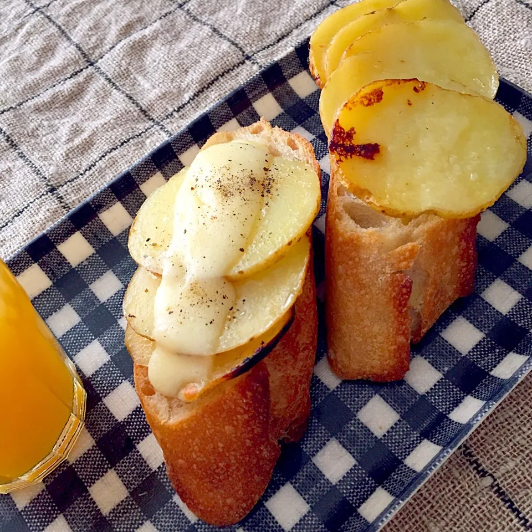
> Range to the second baguette slice at [388, 282]? [centimeters] Digits only.
26.0
> Range to the potato slice at [425, 149]? [centimeters] Digits only.
24.0
> Range to the open-faced baguette sandwich at [226, 314]? [centimeters] Digits only.
23.7
